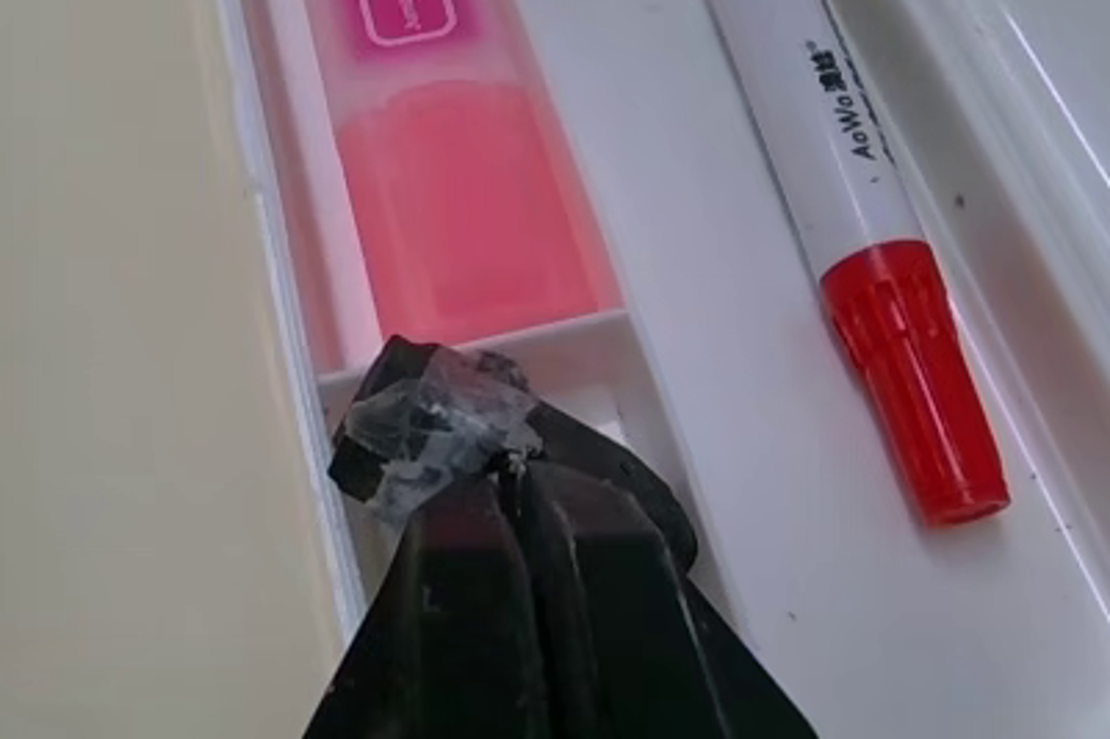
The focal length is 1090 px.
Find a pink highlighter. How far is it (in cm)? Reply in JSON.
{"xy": [471, 236], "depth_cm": 12.8}
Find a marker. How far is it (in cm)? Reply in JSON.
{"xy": [867, 250], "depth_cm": 12.8}
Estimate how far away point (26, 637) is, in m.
0.126
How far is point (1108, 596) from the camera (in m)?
0.119
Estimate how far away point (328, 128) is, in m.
0.142
